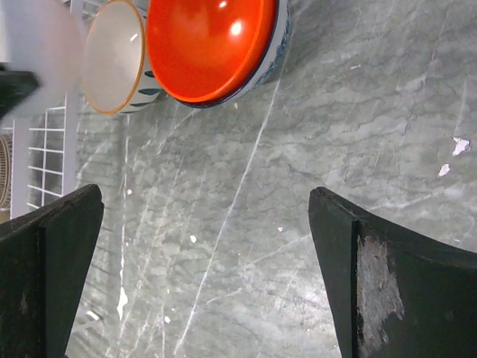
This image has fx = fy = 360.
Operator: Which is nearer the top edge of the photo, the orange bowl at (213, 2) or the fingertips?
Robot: The orange bowl at (213, 2).
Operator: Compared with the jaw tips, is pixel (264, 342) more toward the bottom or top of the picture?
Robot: Bottom.
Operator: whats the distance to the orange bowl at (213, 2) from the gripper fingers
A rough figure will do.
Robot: Approx. 17 centimetres.
